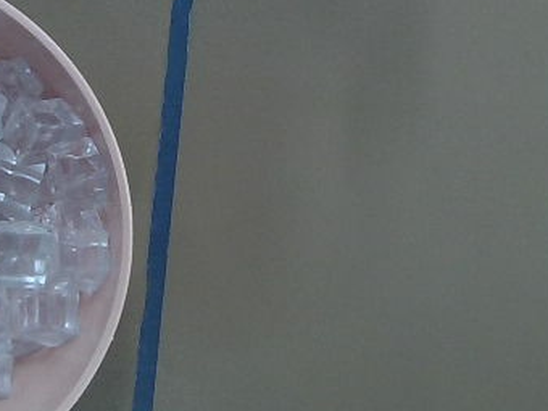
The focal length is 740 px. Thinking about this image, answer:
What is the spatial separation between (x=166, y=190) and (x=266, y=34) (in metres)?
0.09

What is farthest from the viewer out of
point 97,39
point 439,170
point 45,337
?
point 439,170

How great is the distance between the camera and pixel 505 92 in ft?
1.27

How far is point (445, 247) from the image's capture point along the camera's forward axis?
0.39 metres

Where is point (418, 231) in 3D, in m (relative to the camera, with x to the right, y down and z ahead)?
(0.073, 0.013, 0.385)

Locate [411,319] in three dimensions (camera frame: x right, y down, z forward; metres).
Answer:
(0.070, 0.058, 0.387)

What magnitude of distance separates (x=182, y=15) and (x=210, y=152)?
6.9cm

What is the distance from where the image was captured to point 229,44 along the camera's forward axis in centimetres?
36.8

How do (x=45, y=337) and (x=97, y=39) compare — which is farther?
(x=97, y=39)

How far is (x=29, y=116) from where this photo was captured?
307 mm

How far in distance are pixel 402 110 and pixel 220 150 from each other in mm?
94

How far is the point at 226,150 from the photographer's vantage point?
1.214 feet

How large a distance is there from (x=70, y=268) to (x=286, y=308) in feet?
0.38

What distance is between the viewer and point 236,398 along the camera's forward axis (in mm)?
377

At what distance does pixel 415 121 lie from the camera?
1.252 ft

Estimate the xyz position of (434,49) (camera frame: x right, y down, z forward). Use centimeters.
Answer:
(8.0, -7.8, 38.1)

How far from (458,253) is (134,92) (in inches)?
7.19

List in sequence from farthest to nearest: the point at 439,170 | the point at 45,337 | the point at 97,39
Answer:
the point at 439,170, the point at 97,39, the point at 45,337

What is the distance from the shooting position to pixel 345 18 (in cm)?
37.4

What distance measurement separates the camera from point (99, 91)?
1.184ft

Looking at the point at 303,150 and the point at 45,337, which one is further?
the point at 303,150

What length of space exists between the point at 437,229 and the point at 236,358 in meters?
0.12

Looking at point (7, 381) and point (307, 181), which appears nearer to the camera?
point (7, 381)
